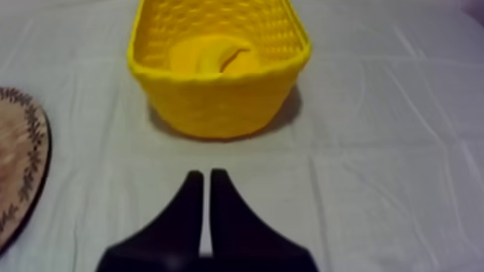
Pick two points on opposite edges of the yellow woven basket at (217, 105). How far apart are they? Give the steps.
Real size ≈ 16.8 cm
Opposite edges: (127, 55), (310, 55)
Size in the image = 310 − 127 = 183 px
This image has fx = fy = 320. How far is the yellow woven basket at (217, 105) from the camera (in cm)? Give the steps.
Depth = focal length × real size / size in the image = 320 × 16.8 / 183 = 29.4 cm
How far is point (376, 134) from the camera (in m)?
0.35
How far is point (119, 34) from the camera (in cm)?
48.2
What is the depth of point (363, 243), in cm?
26.9
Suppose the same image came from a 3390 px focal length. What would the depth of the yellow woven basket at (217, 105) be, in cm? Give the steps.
Depth = focal length × real size / size in the image = 3390 × 16.8 / 183 = 311.2 cm
